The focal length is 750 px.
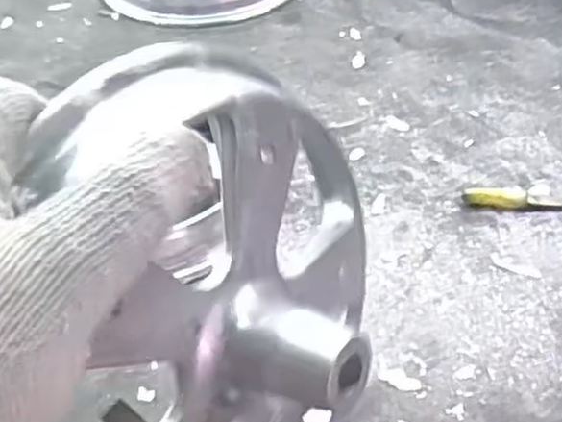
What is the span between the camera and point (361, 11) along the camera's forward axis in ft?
2.33

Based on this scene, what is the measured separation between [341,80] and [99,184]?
0.45 meters

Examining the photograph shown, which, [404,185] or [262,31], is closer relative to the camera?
[404,185]

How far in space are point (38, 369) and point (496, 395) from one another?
0.29 m

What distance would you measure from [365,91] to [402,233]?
16.5 cm

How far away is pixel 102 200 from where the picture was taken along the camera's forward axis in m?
0.21

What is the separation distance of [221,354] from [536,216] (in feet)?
0.99

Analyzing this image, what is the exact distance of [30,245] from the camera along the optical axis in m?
0.19

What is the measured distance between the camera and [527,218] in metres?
0.50

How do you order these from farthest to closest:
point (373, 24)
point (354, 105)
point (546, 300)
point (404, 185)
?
point (373, 24) → point (354, 105) → point (404, 185) → point (546, 300)

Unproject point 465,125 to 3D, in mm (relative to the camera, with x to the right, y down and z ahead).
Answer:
(145, -67, 576)

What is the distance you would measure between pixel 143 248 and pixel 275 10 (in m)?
0.56

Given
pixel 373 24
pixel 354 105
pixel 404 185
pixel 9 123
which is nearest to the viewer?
pixel 9 123

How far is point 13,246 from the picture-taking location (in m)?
0.19

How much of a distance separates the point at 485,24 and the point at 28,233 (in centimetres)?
57.9

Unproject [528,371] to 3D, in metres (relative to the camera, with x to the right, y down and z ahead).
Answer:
(0.139, 0.090, 0.411)

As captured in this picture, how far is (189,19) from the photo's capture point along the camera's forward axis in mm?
714

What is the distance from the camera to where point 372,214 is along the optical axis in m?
0.51

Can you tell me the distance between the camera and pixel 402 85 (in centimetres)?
62.0

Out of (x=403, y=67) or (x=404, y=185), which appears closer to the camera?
(x=404, y=185)

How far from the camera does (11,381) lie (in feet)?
0.59

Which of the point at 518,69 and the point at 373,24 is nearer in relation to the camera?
the point at 518,69

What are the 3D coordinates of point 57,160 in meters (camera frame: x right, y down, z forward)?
(-0.068, -0.016, 0.234)
